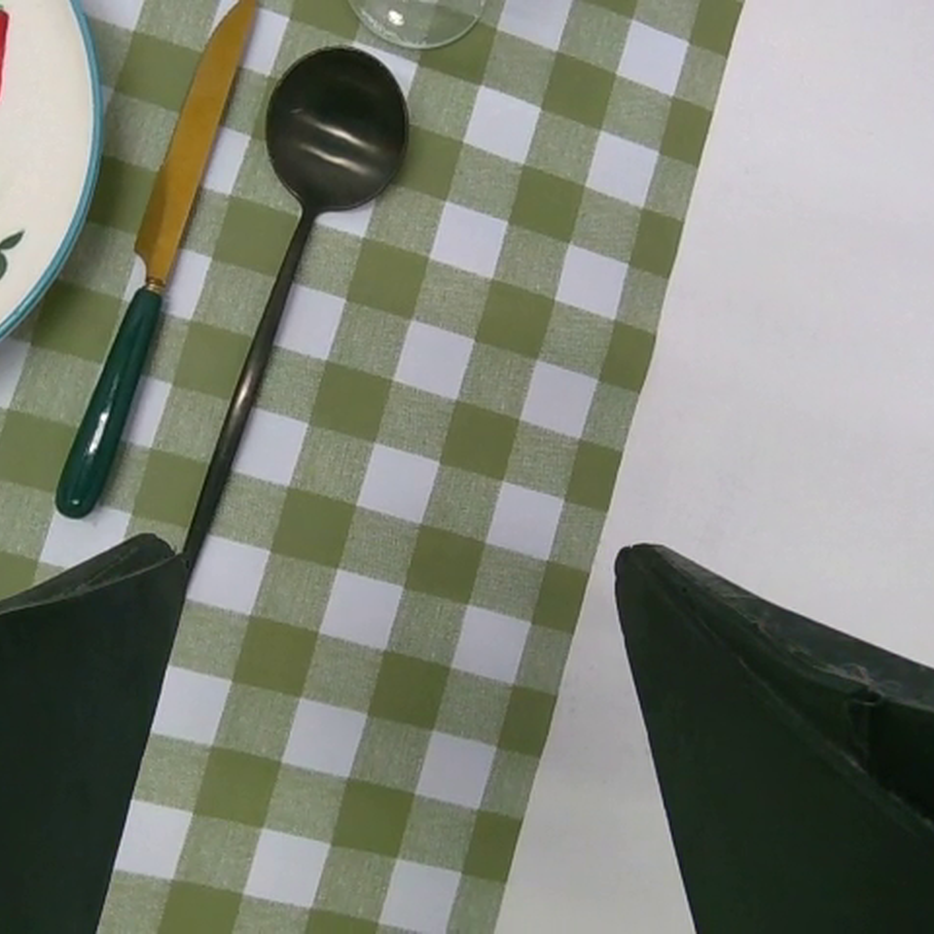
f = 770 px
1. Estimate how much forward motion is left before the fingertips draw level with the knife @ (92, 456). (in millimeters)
About 83 millimeters.
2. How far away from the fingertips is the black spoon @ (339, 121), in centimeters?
The fingertips are 17.4 centimeters from the black spoon @ (339, 121).
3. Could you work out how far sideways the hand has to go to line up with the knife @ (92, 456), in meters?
Approximately 0.104 meters left.
